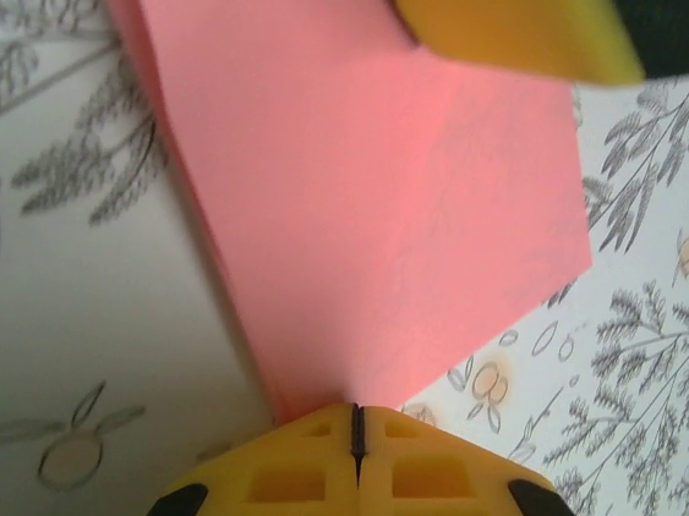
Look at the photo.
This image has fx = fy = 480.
Query: More than 30 cm between the camera and pixel column 682, row 231?
A: No B: Yes
Result: A
Query: depth of pixel column 38, row 506
A: 13.2 cm B: 6.8 cm C: 49.5 cm D: 25.6 cm
Result: B
Query: How far away from the viewer does pixel column 575, row 132 sit?
A: 20.6 cm B: 7.0 cm C: 12.0 cm D: 35.6 cm
Result: C
Query: Given pixel column 0, row 140 and pixel column 357, row 402, return the one closer to the camera.
A: pixel column 0, row 140 B: pixel column 357, row 402
Result: A
Query: Estimate how far from the lens pixel column 61, row 4 is.
A: 14.1 cm B: 6.1 cm C: 9.3 cm
Result: B
Query: How far is pixel column 682, row 231 located from pixel column 38, row 506?
A: 18.7 cm B: 10.3 cm
Result: A
Query: Could you estimate how far pixel column 129, row 460 is from the camera?
A: 7.4 cm B: 4.4 cm
Result: A
Query: I want to know how far pixel column 357, row 402 is from pixel column 575, row 132.
A: 8.6 cm B: 18.8 cm
Result: A
